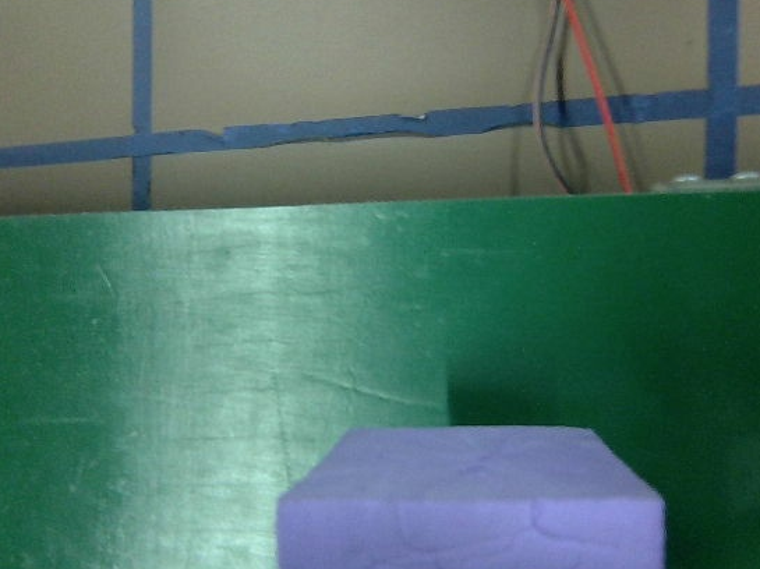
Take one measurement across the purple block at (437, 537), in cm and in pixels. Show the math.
True size ≈ 6.7 cm
Edges: (278, 537), (663, 537)
Size in the image = 663 - 278 = 385 px
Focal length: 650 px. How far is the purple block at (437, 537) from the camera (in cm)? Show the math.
Depth = focal length × true size / size in the image = 650 × 6.7 / 385 = 11.3 cm
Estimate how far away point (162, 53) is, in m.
0.283
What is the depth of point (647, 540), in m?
0.111
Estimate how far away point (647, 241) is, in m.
0.167
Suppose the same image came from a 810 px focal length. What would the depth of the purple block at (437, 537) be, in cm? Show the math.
Depth = focal length × true size / size in the image = 810 × 6.7 / 385 = 14.1 cm
